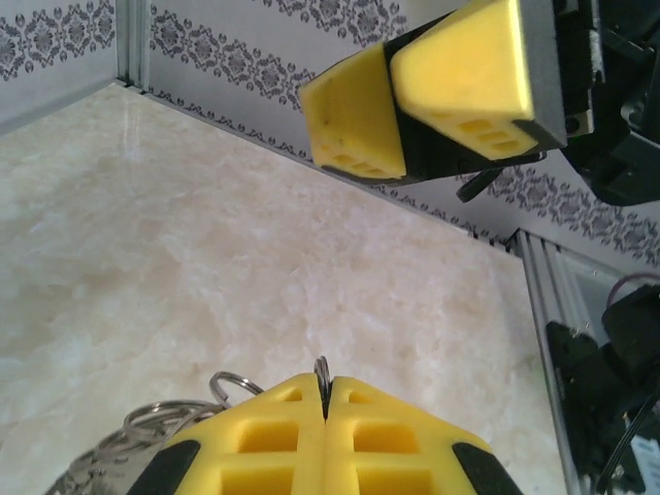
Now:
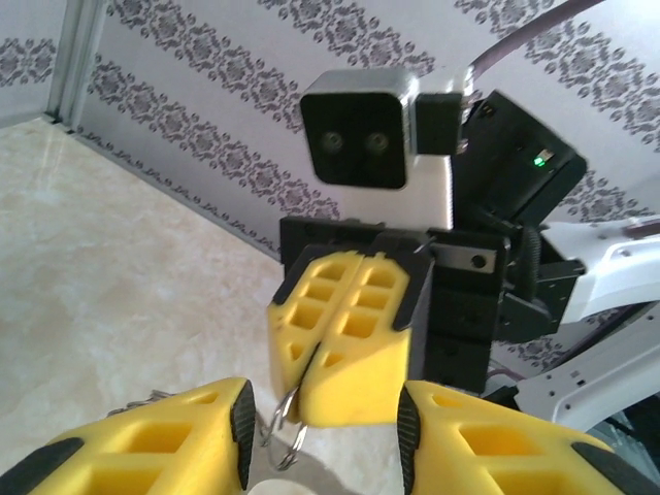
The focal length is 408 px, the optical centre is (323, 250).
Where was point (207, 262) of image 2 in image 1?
[294, 198]
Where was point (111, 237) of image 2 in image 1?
[199, 185]
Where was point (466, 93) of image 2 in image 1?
moved
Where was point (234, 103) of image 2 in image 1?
[294, 27]
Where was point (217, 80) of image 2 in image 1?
[273, 5]
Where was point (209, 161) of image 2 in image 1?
[278, 97]
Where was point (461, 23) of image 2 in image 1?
out of view
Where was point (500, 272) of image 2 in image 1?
moved
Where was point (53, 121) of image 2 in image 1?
[125, 85]
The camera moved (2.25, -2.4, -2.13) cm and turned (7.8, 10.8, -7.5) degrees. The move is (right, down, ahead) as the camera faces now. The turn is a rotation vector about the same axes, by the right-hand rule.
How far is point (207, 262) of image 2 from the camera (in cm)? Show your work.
Same point in image 1: (294, 198)
Lens distortion: small
Without the rotation = (294, 198) rotated by (-7.8, -10.8, 7.5) degrees = (219, 245)
Disparity in y = 245 - 262 = -17 px
Pixels from centre = 245 - 250 = -5 px
Depth = (focal length * move down - pixels from centre * move ahead) / disparity = (408 * (-2.4) - (-5) * (-2.13)) / (-17) = (-979.2 - 10.65) / (-17) = -989.85 / (-17) = 58.2 cm
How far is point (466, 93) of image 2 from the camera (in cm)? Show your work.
Same point in image 1: it moved, so can't triangulate
Estimated depth ≈ 14.7 cm
